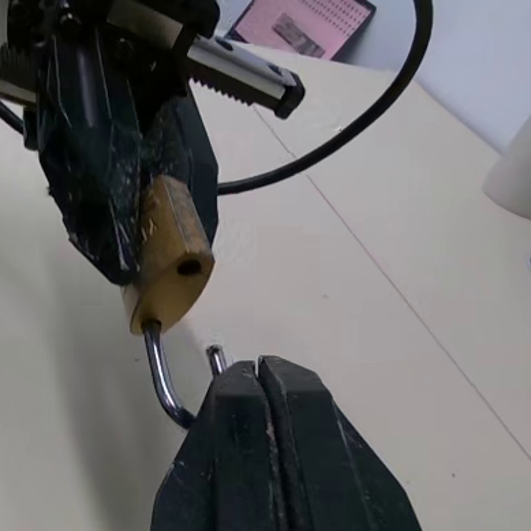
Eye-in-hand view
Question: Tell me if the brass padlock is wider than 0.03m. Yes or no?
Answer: No

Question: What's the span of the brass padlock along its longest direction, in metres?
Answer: 0.029m

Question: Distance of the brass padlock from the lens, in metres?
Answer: 0.102m

